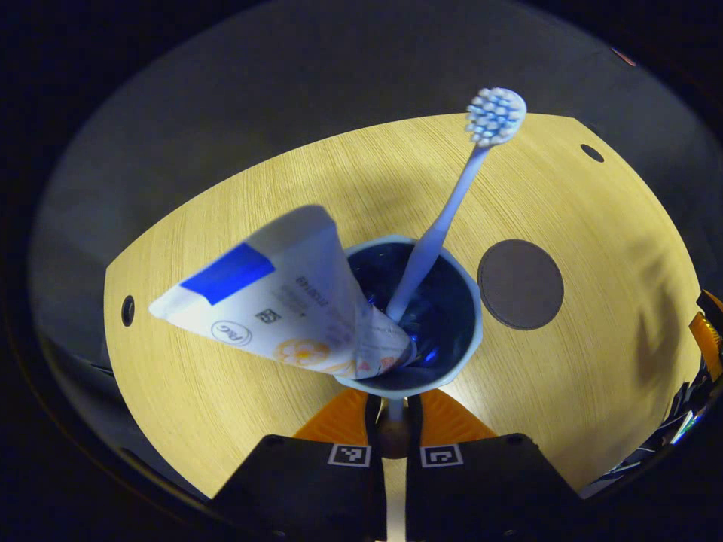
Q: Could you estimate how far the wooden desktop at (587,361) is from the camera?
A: I'd say 191mm.
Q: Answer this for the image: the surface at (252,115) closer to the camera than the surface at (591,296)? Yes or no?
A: Yes.
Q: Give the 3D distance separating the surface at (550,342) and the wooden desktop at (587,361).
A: My estimate is 86mm.
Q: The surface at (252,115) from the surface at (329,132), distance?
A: Around 104mm.
